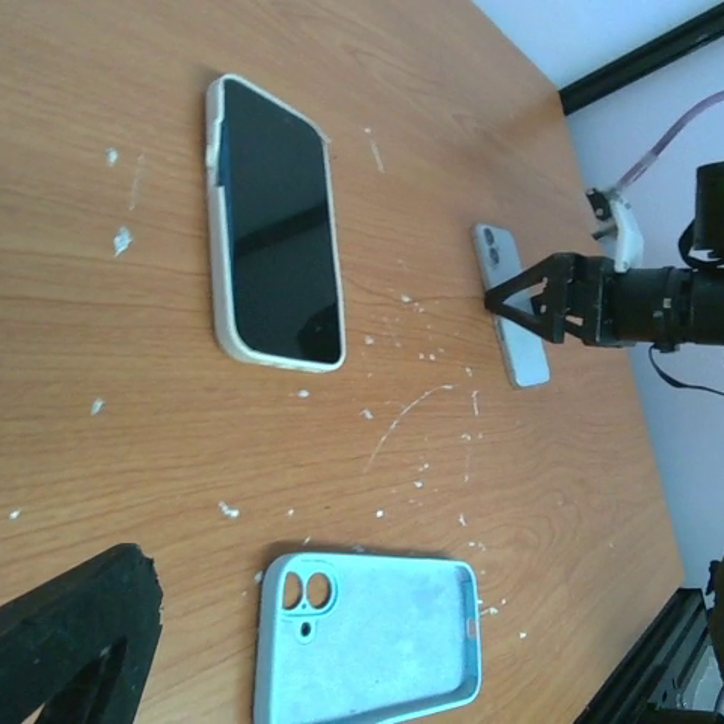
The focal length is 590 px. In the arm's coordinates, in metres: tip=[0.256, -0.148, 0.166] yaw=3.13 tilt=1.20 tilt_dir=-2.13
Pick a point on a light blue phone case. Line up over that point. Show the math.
Light blue phone case: at (388, 652)
Spot straight below the gripper: (18, 620)
Gap right in the picture ≈ 0.173 m
Gap up in the picture ≈ -0.004 m
Picture right, in the arm's axes = (cos(yaw), sin(yaw)) = (cos(3.13), sin(3.13)) = (-1.000, 0.012)
Picture up, in the arm's axes = (-sin(yaw), cos(yaw)) = (-0.012, -1.000)
Move = gap right · picture right + gap up · picture up = 0.173 · (-1.000, 0.012) + (-0.004) · (-0.012, -1.000) = (-0.173, 0.006) m
Target = tip + move = (0.256, -0.148) + (-0.173, 0.006) = (0.083, -0.142) m
Length of the move = √((-0.173)² + 0.006²) = 0.173 m
Lined up before the move (within 0.02 m)? 0.173 ≥ 0.02, so no
